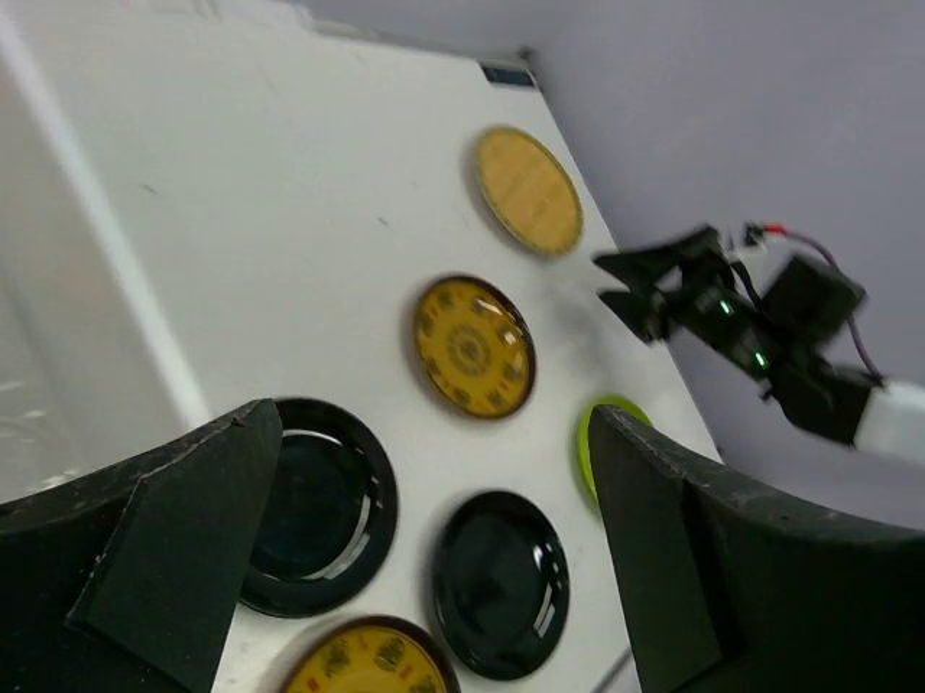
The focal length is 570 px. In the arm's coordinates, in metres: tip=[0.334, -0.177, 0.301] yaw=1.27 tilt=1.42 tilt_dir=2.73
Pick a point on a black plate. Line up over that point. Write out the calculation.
Black plate: pixel (499, 559)
Going straight down, the gripper lands at: (171, 553)
Error right in the picture ~ 0.263 m
Error up in the picture ~ 0.021 m
Picture right, in the arm's axes = (cos(yaw), sin(yaw)) = (cos(1.27), sin(1.27)) = (0.296, 0.955)
Picture up, in the arm's axes = (-sin(yaw), cos(yaw)) = (-0.955, 0.296)
Move = error right * picture right + error up * picture up = 0.263 * (0.296, 0.955) + 0.021 * (-0.955, 0.296) = (0.058, 0.257) m
Target = tip + move = (0.334, -0.177) + (0.058, 0.257) = (0.392, 0.080) m
Distance to move = sqrt(0.058**2 + 0.257**2) = 0.263 m
Lined up to begin with (within 0.02 m)? 0.263 >= 0.02, so no
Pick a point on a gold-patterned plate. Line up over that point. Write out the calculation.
Gold-patterned plate: pixel (473, 342)
Going straight down, the gripper lands at: (171, 553)
Error right in the picture ~ 0.230 m
Error up in the picture ~ 0.222 m
Picture right, in the arm's axes = (cos(yaw), sin(yaw)) = (cos(1.27), sin(1.27)) = (0.296, 0.955)
Picture up, in the arm's axes = (-sin(yaw), cos(yaw)) = (-0.955, 0.296)
Move = error right * picture right + error up * picture up = 0.230 * (0.296, 0.955) + 0.222 * (-0.955, 0.296) = (-0.144, 0.285) m
Target = tip + move = (0.334, -0.177) + (-0.144, 0.285) = (0.190, 0.108) m
Distance to move = sqrt((-0.144)**2 + 0.285**2) = 0.319 m
Lined up to begin with (within 0.02 m)? 0.319 >= 0.02, so no
